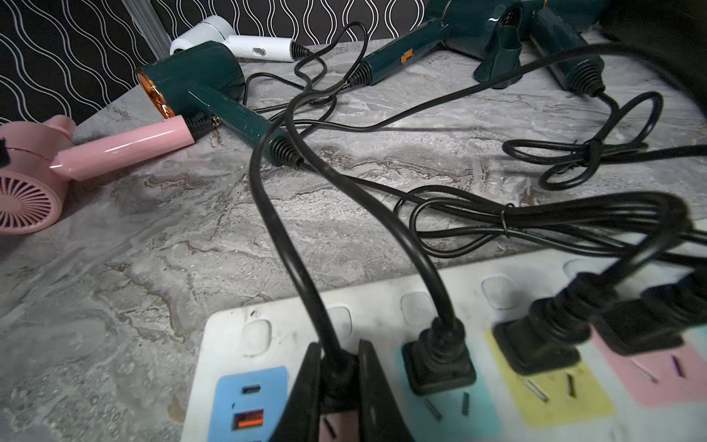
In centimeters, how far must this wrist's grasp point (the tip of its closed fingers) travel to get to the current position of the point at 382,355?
2.4

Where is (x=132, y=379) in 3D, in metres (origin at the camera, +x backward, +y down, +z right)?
(-0.146, 0.090, -0.124)

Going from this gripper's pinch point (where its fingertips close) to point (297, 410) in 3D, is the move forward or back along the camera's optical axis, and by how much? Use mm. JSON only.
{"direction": "back", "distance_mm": 32}

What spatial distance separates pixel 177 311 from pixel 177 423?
0.204 feet

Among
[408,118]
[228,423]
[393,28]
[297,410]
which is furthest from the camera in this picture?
[393,28]

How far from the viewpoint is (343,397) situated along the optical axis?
0.257 feet

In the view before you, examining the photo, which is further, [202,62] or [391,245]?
[202,62]

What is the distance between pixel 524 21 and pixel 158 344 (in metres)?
0.505

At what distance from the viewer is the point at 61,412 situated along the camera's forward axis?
141 mm

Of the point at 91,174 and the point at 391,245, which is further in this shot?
the point at 91,174

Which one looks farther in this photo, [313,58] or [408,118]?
[313,58]

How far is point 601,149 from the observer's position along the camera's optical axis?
182 mm

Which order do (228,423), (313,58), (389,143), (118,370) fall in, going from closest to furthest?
(228,423), (118,370), (389,143), (313,58)

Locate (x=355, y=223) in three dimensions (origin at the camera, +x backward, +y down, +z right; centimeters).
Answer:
(-19.5, 0.5, 1.1)

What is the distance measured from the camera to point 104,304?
0.595 ft

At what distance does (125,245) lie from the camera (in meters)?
0.215

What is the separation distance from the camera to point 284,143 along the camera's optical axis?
0.775ft

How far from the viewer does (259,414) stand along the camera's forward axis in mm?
104

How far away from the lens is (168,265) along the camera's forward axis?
0.642 feet

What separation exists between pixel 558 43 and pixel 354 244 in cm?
32.5

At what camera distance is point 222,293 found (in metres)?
0.174

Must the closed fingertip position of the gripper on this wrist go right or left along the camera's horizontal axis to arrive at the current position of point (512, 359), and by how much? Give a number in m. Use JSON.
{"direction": "right", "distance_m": 0.071}

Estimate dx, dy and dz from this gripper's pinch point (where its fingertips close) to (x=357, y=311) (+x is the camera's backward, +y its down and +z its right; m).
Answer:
(-0.028, -0.006, 0.007)

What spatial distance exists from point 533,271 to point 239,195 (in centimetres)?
22.9

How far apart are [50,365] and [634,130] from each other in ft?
1.577

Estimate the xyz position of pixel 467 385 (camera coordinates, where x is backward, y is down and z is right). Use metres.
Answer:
(-0.100, 0.063, 0.050)

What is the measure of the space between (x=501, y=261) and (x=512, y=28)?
30.9 centimetres
